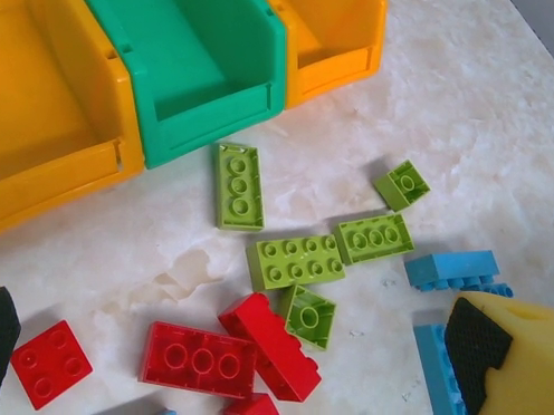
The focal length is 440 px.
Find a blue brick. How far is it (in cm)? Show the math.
Location: (460, 269)
Opposite edges: (407, 273), (497, 267)
Size in the image = sqrt((497 - 407)**2 + (273 - 267)**2) = 90 px
Actual size ~ 7.1 cm
Depth = focal length * actual size / size in the image = 440 * 7.1 / 90 = 34.7 cm
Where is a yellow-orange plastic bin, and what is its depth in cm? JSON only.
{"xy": [6, 116], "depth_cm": 29.2}
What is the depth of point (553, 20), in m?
0.634
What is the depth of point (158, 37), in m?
0.366
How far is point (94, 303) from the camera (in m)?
0.263
